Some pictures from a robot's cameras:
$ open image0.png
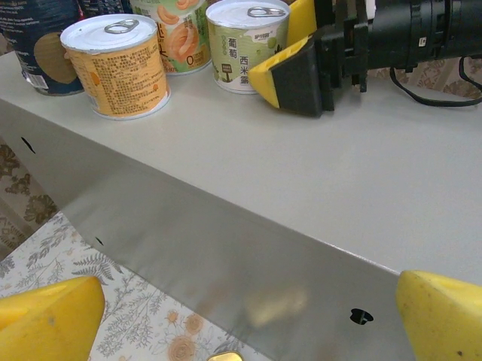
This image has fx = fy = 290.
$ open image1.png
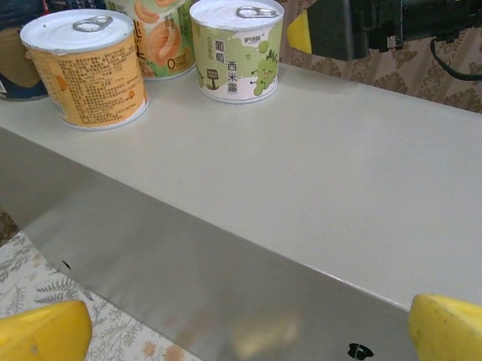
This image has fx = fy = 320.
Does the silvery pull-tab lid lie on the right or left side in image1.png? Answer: Left
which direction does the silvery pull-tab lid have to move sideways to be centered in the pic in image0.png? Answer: Right
